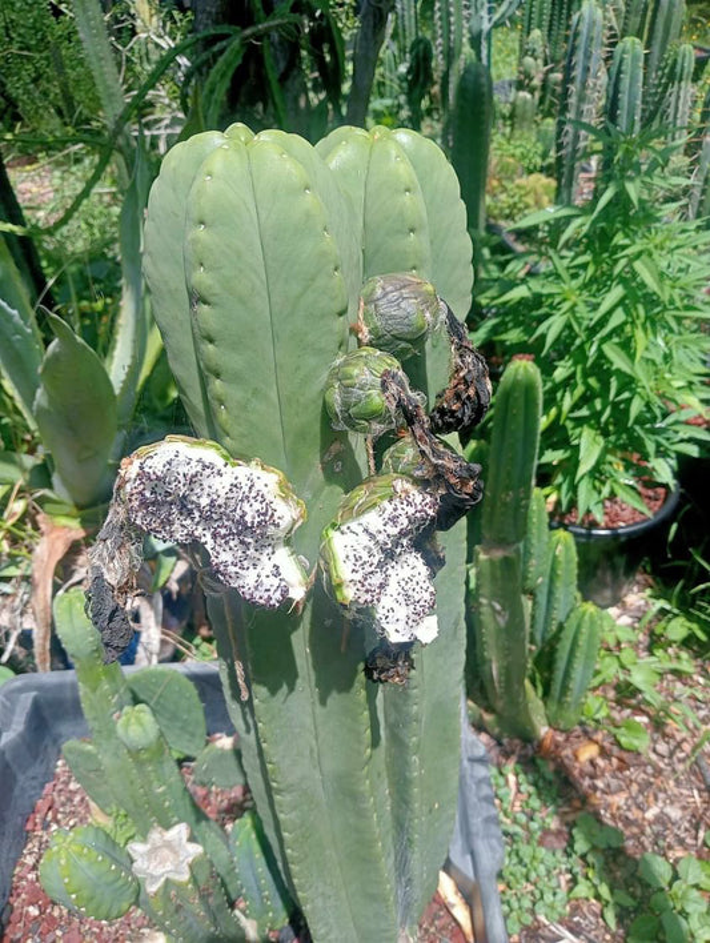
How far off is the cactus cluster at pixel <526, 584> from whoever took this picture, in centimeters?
The cactus cluster at pixel <526, 584> sits 122.0 centimeters from the camera.

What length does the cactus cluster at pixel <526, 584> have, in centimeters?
In real life, the cactus cluster at pixel <526, 584> is about 41.8 centimeters long.

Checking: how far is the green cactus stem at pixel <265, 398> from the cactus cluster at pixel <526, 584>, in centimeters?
The straight-line distance between the green cactus stem at pixel <265, 398> and the cactus cluster at pixel <526, 584> is 58.2 centimeters.

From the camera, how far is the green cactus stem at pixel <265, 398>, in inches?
Looking through the camera, the green cactus stem at pixel <265, 398> is about 28.8 inches away.

